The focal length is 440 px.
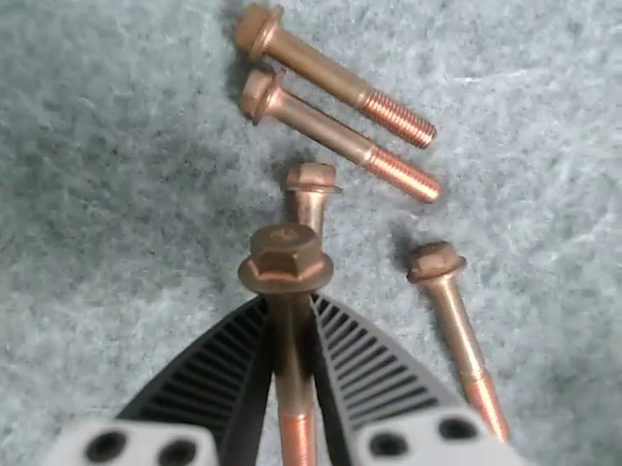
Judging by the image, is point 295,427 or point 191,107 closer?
point 295,427

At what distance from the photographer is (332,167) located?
0.468 ft

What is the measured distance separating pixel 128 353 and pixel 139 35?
10.8 cm

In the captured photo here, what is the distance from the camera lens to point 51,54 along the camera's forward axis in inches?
5.76

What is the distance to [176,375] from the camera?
0.094 m

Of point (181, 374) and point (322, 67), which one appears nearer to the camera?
point (181, 374)

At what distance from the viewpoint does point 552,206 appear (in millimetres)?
163

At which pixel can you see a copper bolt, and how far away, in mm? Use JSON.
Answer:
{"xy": [287, 256], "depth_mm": 101}

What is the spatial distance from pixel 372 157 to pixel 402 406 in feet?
0.287

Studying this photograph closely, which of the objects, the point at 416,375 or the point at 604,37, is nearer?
the point at 416,375

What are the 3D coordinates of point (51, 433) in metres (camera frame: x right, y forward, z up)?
(-0.086, 0.144, -0.066)

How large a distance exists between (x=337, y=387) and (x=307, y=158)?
87mm

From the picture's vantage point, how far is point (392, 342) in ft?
0.335

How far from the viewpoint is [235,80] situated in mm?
152

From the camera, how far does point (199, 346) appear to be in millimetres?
103

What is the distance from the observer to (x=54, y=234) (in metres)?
0.145

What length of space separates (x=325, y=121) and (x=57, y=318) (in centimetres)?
10.9

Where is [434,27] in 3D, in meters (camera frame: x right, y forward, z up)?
(0.045, 0.160, 0.075)
